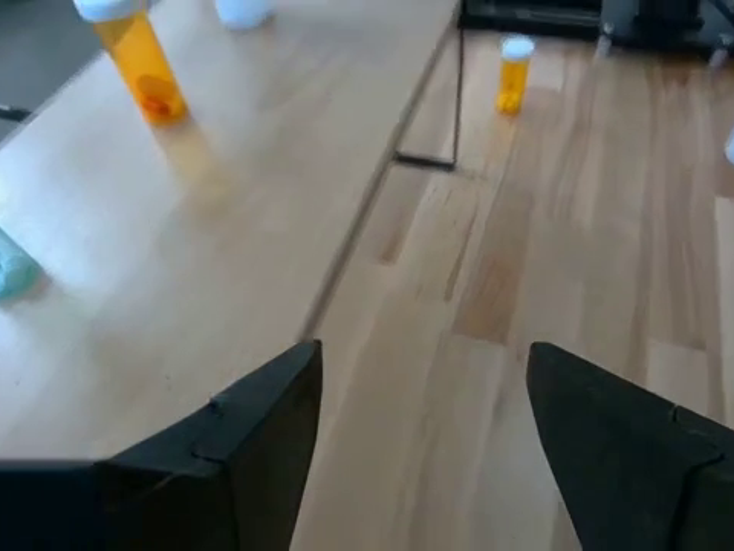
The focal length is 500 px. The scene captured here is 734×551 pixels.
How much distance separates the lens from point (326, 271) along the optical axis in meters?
0.190

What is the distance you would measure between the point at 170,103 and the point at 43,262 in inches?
3.90

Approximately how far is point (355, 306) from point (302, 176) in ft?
0.490

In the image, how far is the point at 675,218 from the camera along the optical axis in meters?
0.366

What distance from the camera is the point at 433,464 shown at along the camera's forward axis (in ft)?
0.939

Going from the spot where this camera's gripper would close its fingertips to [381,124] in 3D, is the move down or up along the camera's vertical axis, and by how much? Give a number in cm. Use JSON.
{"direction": "up", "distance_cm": 9.2}

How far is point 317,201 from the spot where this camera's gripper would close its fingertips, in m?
0.121

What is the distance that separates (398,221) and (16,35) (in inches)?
110.16

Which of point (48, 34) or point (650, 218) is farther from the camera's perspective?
point (48, 34)

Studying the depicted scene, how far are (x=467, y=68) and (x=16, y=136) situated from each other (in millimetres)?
399

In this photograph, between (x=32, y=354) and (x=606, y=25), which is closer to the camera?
(x=32, y=354)

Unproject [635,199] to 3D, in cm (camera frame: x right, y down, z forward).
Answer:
(21.3, -6.0, 38.1)

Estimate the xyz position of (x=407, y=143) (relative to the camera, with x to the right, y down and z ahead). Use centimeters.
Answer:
(3.7, -12.0, 44.8)

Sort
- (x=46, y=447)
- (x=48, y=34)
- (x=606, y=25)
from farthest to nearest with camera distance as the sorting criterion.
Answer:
1. (x=48, y=34)
2. (x=606, y=25)
3. (x=46, y=447)

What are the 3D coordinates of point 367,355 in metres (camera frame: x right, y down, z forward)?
(0.001, 0.054, 0.331)

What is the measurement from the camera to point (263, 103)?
0.257m

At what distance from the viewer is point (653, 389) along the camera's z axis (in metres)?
0.294

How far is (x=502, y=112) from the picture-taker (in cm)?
45.9

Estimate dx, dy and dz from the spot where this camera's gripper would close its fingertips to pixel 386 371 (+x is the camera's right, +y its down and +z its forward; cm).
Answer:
(-0.2, 4.2, 21.4)

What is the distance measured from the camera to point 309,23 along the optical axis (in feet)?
0.971

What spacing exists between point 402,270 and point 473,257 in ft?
0.175

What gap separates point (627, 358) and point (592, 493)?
0.862ft

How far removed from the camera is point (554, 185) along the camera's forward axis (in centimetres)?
39.8

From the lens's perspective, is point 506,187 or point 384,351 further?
point 506,187

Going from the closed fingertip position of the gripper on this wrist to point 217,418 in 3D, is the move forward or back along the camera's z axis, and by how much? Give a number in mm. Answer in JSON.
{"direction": "back", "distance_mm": 40}

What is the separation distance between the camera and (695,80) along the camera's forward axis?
1.490 feet

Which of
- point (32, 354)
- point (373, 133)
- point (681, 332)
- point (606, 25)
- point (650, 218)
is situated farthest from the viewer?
point (606, 25)
